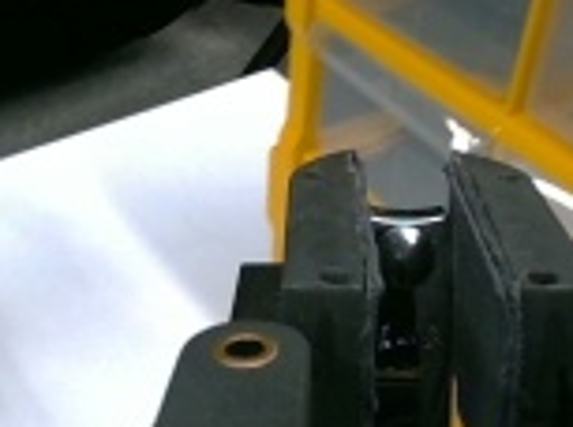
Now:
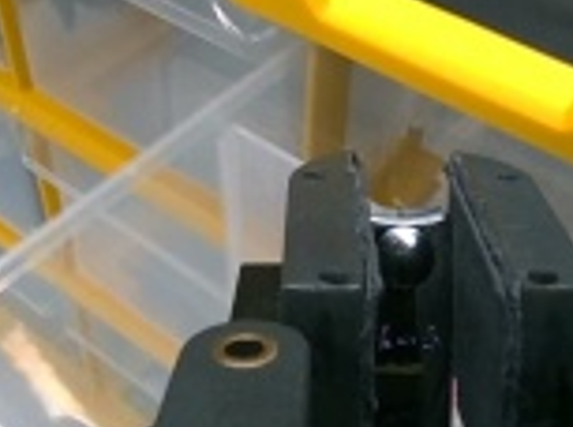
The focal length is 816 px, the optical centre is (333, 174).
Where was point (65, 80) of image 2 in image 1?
[567, 111]
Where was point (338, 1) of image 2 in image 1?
out of view
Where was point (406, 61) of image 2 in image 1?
out of view
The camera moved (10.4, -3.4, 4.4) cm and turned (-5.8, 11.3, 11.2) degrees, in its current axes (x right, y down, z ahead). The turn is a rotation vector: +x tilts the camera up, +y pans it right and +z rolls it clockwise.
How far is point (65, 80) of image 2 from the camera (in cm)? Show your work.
Match in image 1: (567, 111)
Lens distortion: small
Without the rotation = (567, 111) rotated by (5.8, -11.3, -11.2) degrees = (379, 3)
Disparity in x = 379 - 65 = 314 px
Pixels from centre = 379 - 333 = 46 px
Depth = (focal length * move right - pixels from centre * move ahead) / disparity = (816 * 10.4 - 46 * 4.4) / 314 = (8486.4 - 202.4) / 314 = 8284 / 314 = 26.4 cm
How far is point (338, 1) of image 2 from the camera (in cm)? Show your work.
Match in image 1: out of view, so can't triangulate
Estimated depth ≈ 16.2 cm
